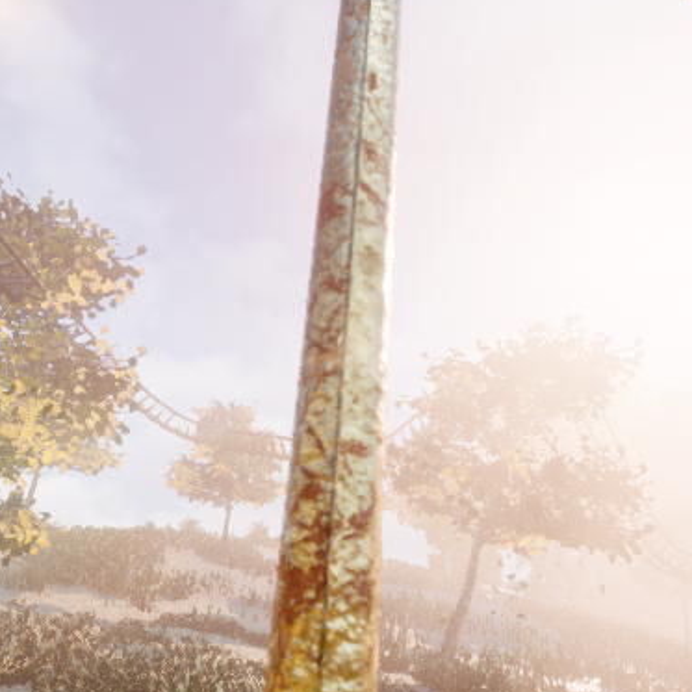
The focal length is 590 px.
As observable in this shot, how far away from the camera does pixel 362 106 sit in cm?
81

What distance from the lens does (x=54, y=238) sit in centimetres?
2856

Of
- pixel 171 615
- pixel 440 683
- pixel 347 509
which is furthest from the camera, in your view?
pixel 171 615

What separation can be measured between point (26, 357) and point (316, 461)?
2878cm

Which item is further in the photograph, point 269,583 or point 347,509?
point 269,583

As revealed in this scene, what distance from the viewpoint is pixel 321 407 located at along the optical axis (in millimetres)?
601

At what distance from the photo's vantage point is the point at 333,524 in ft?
1.76

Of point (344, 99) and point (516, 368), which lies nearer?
point (344, 99)

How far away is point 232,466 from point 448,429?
18.5 m

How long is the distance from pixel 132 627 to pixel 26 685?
33.9ft

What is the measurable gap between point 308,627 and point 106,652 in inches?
862

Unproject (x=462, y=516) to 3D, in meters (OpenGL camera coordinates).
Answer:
(5.66, -8.64, -29.83)

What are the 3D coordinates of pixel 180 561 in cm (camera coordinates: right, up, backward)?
(-1209, -1569, -4117)

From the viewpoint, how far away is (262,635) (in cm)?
2468

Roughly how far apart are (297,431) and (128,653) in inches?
846

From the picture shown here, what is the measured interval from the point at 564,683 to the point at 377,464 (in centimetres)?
3032

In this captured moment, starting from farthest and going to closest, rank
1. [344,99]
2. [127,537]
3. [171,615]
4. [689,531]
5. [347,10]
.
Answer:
[689,531] > [127,537] > [171,615] > [347,10] > [344,99]

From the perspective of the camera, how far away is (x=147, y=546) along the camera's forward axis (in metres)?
42.3

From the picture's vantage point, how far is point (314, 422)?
60cm

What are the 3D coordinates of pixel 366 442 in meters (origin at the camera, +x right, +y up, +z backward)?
(0.02, -0.10, -0.59)

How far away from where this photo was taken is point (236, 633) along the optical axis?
25.7 meters

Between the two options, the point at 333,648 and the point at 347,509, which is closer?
the point at 333,648

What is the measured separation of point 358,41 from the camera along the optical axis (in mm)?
882
